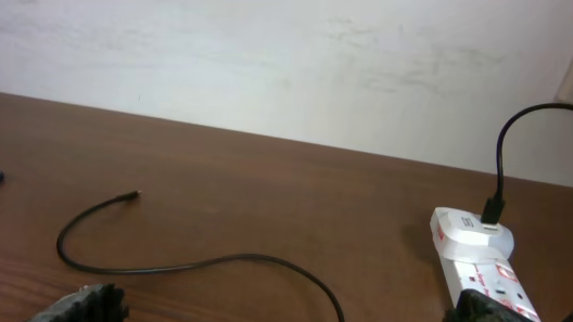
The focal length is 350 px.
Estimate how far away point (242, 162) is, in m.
0.53
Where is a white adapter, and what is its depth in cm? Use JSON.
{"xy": [473, 245], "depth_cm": 33.7}
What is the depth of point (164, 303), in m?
0.30
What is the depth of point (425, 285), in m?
0.35
